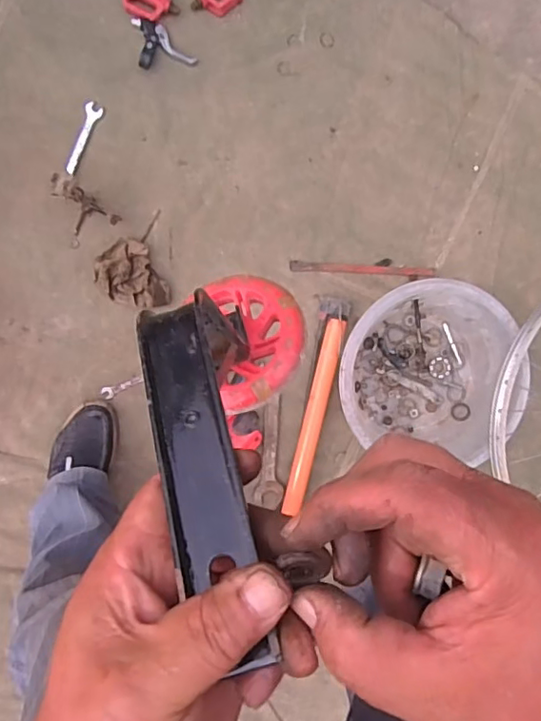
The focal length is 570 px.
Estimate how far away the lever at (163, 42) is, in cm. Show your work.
Opposite edges: (138, 60), (198, 60)
Real size: about 10.1 cm
Size in pixels = 198 - 138 = 60 px
Distance = focal length * real size / size in pixels = 570 * 10.1 / 60 = 96.0 cm
